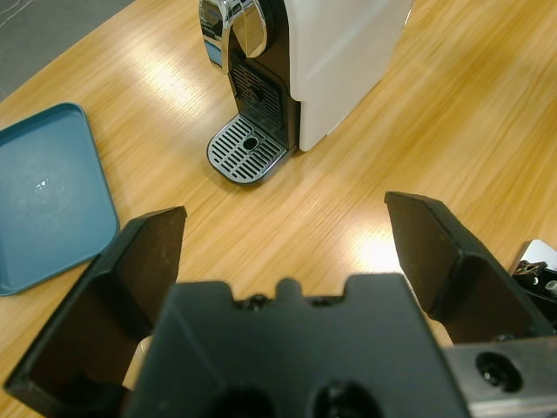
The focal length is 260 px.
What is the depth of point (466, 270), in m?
0.07
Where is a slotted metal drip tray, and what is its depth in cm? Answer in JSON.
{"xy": [242, 151], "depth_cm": 31.7}
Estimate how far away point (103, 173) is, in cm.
33.1
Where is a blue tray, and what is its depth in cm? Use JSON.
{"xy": [58, 219], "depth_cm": 32.0}
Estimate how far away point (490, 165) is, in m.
0.33
